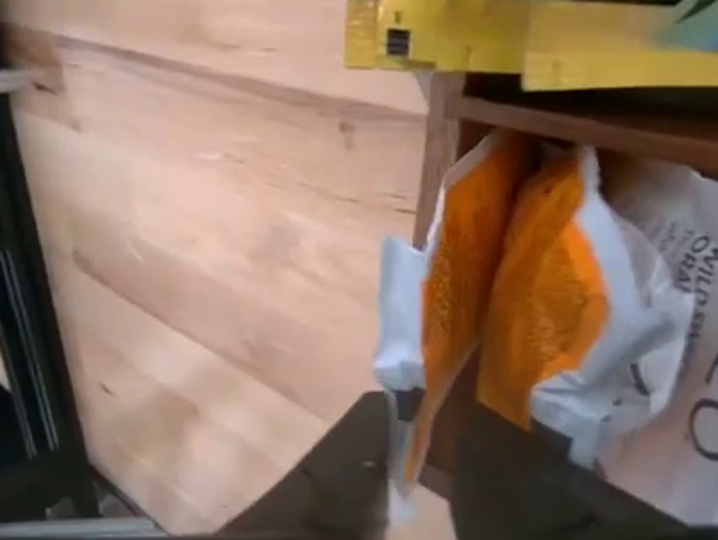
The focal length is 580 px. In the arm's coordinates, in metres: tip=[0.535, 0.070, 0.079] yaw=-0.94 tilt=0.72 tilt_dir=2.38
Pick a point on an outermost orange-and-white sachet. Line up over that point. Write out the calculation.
Outermost orange-and-white sachet: at (427, 315)
Going straight down, the gripper lands at: (589, 283)
Offset right in the image ≈ 0.005 m (as if seen from straight overhead; perspective puts the point's pixel left of the landing spot)
Offset up in the image ≈ 0.025 m (as if seen from straight overhead; perspective puts the point's pixel below the landing spot)
Image right, in the arm's axes = (cos(yaw), sin(yaw)) = (cos(-0.94), sin(-0.94)) = (0.590, -0.808)
Image up, in the arm's axes = (-sin(yaw), cos(yaw)) = (0.808, 0.590)
Move = offset right × image right + offset up × image up = 0.005 × (0.590, -0.808) + 0.025 × (0.808, 0.590) = (0.023, 0.011) m
New position = tip + move = (0.535, 0.070) + (0.023, 0.011) = (0.558, 0.081) m
Length of the move = √(0.023² + 0.011²) = 0.025 m
Lined up before the move (within 0.02 m)? 0.025 ≥ 0.02, so no
